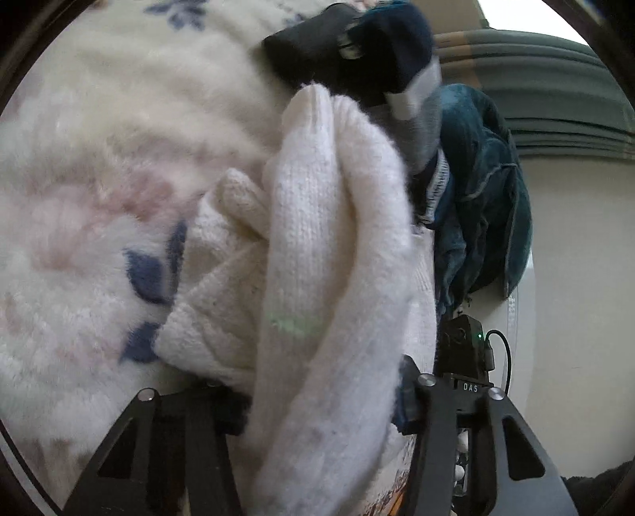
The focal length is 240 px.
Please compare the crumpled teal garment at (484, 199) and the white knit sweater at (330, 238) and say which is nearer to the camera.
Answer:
The white knit sweater.
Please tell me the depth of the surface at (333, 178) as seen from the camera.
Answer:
7.8 cm.
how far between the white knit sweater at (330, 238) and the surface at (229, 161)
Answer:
8.0 cm.
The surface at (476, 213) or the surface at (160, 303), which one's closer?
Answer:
The surface at (160, 303).
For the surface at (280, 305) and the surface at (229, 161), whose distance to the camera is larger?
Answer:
The surface at (229, 161).
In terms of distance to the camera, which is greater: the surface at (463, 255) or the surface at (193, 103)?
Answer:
The surface at (463, 255).
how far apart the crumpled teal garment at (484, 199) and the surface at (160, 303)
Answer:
64.8 cm.
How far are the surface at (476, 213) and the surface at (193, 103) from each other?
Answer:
60.2 cm.
